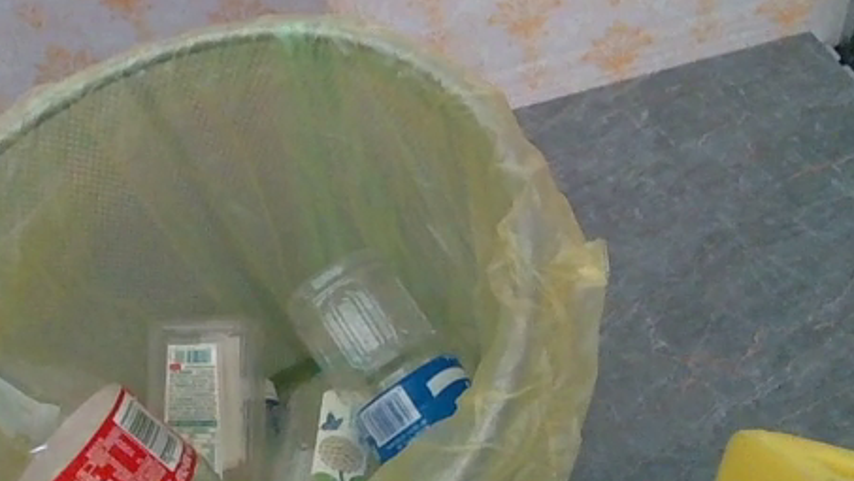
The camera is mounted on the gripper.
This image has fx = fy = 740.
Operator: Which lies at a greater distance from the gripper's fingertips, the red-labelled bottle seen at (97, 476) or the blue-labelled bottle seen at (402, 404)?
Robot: blue-labelled bottle
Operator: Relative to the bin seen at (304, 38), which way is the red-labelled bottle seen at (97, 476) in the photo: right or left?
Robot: left
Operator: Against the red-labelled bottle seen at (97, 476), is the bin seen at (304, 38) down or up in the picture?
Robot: up
